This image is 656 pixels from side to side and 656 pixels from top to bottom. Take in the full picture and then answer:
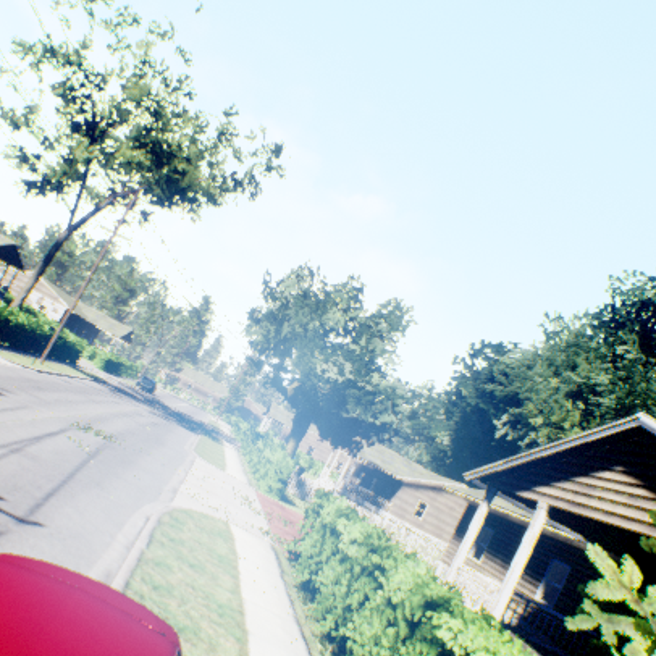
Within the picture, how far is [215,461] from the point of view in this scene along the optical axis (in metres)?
26.1

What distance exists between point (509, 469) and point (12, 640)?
14.5 meters

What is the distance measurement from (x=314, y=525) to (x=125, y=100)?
2857 cm

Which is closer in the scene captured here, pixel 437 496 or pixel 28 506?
pixel 28 506

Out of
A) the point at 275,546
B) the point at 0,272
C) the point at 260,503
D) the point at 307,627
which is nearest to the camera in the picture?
the point at 307,627

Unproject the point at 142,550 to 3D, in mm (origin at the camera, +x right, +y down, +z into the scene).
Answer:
(-3186, 3826, 8241)

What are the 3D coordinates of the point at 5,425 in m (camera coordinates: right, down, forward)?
(-7.93, 2.41, 11.78)

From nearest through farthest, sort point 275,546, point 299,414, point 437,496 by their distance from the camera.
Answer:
point 275,546
point 299,414
point 437,496

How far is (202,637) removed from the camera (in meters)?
6.31

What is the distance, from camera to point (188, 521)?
11626 millimetres

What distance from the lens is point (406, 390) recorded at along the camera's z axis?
30367mm

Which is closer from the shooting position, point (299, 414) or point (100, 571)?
point (100, 571)

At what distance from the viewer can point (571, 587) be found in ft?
56.9

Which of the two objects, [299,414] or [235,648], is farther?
[299,414]

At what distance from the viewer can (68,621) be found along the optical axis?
2334 mm

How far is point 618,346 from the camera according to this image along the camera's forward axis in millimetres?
60307

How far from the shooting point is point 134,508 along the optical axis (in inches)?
426

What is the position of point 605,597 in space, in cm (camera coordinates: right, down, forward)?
(213, 211, 404)

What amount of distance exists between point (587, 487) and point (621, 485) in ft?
3.00

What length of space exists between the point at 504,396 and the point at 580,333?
34.7 ft

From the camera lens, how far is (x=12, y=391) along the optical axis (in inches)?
643

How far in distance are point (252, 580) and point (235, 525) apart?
162 inches

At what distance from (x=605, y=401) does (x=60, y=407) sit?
5040cm
